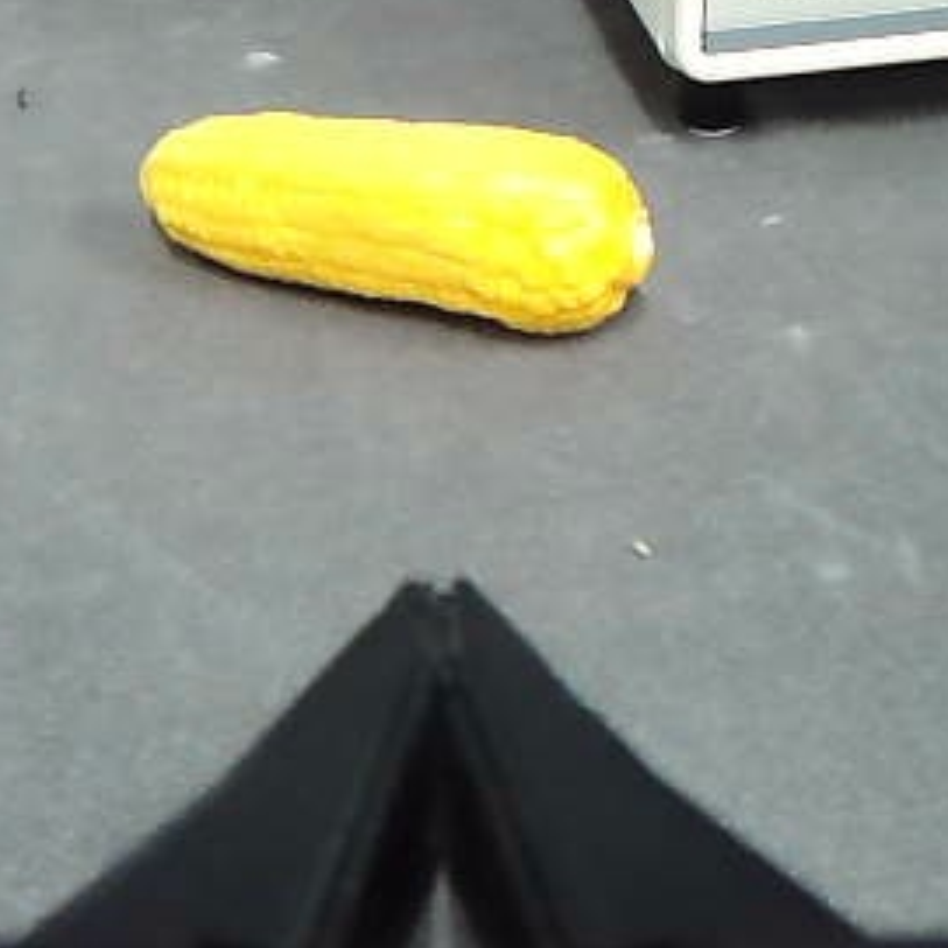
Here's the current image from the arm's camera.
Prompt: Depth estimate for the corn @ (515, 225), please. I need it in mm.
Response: 351

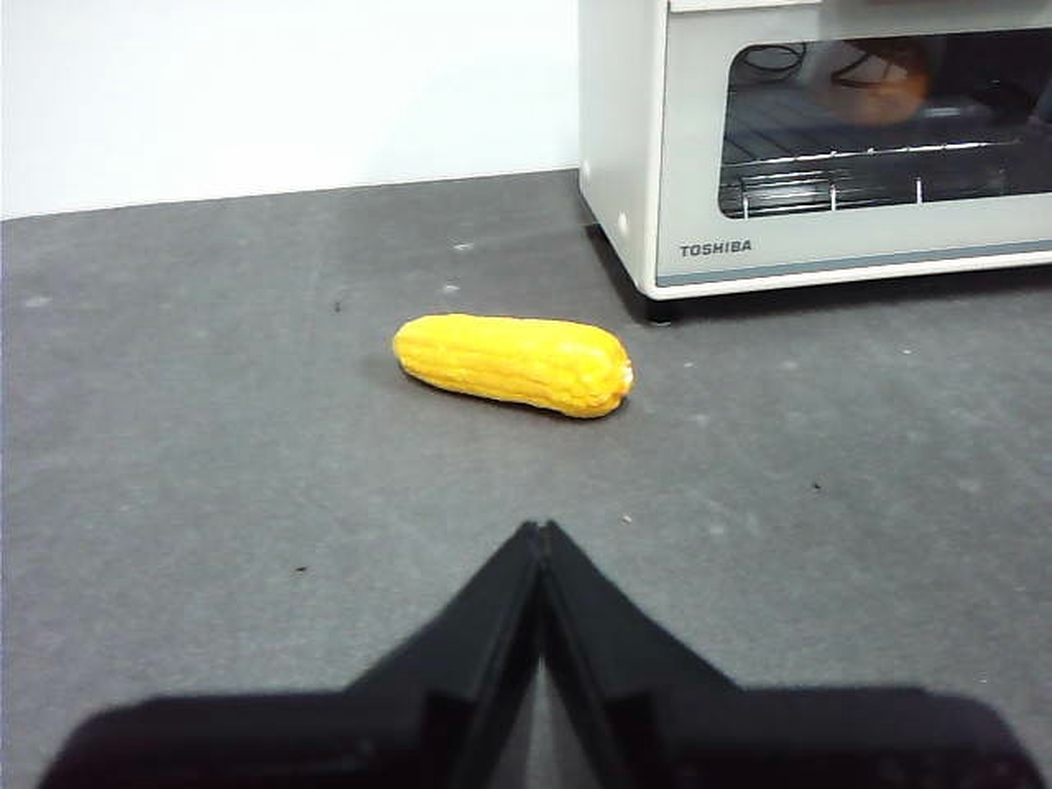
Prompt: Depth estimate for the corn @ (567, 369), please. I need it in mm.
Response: 353

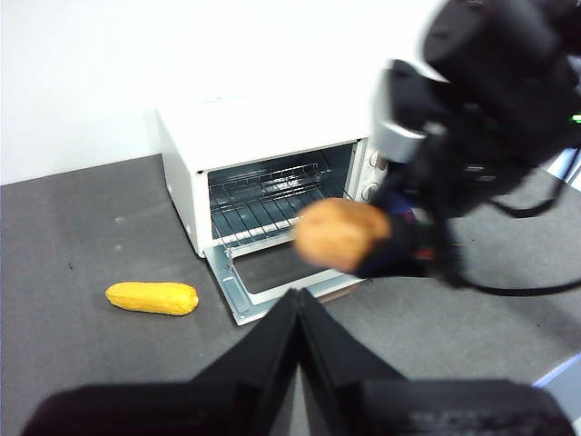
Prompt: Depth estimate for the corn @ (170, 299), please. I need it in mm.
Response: 591

